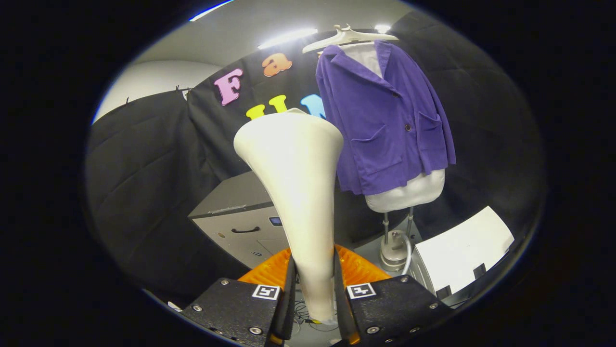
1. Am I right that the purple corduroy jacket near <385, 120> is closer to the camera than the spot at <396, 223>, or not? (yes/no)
Yes
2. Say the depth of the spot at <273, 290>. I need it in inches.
Looking through the camera, the spot at <273, 290> is about 2.5 in away.
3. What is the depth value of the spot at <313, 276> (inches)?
The distance from the camera to the spot at <313, 276> is 4.2 in.
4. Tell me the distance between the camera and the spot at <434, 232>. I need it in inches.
From the lens, the spot at <434, 232> is about 35.3 in away.
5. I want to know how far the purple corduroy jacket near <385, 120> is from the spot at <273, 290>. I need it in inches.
Taking depth into account, the purple corduroy jacket near <385, 120> and the spot at <273, 290> are 19.4 in apart.
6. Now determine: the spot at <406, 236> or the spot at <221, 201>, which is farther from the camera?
From the camera's viewpoint, the farther of the spot at <406, 236> and the spot at <221, 201> is the spot at <406, 236>.
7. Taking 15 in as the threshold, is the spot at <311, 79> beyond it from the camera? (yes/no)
Yes
